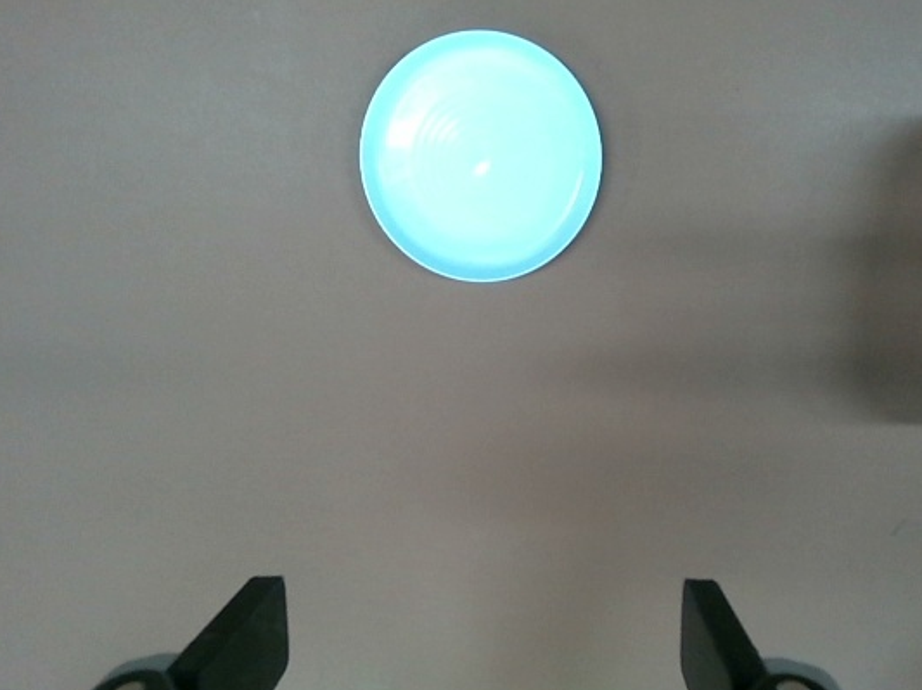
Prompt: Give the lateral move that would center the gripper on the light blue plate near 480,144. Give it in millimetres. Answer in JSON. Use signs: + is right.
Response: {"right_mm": -26}

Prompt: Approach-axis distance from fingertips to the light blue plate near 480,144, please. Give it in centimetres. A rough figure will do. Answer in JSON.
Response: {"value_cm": 37}

